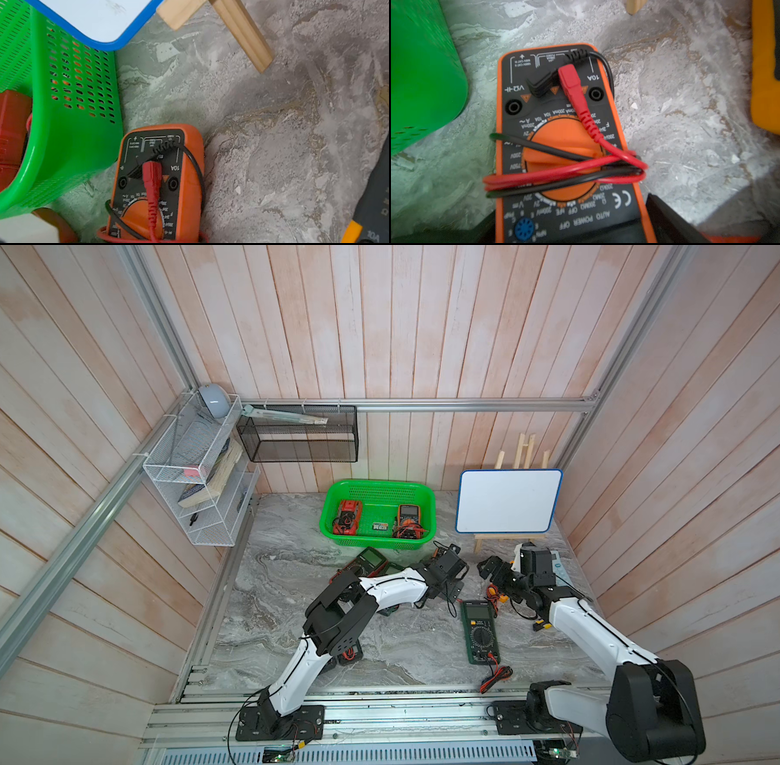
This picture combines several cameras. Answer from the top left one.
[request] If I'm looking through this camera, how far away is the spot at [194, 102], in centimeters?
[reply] It's 27.2cm away.
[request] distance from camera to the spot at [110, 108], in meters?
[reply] About 0.329m.
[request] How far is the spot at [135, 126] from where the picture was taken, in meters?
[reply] About 0.329m from the camera.
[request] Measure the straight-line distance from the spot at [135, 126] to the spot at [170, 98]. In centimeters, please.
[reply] They're about 5.8cm apart.
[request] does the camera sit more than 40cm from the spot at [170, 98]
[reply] no
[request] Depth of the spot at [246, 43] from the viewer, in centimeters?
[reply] Somewhere near 20.0cm.
